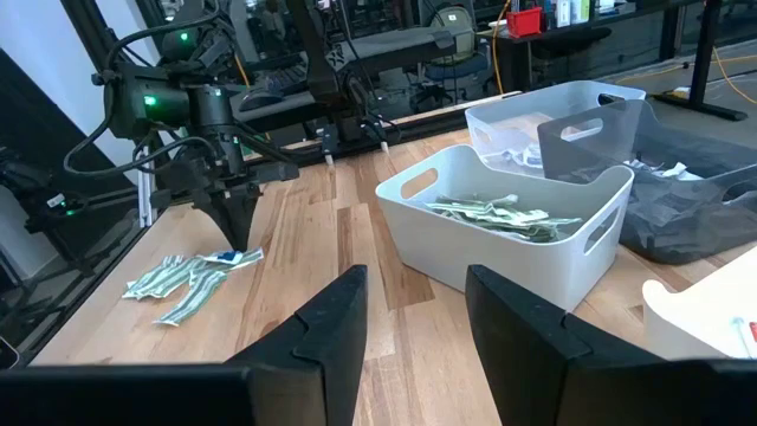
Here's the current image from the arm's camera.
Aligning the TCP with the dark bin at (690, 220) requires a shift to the right.
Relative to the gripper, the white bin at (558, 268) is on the right.
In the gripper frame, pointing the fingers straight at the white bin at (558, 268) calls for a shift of 108 millimeters to the right and 71 millimeters down.
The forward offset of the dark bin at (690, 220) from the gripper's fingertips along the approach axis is 199 millimeters.
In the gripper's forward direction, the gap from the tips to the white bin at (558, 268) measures 136 millimeters.
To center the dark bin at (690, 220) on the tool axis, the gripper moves 243 millimeters to the right and 61 millimeters down.
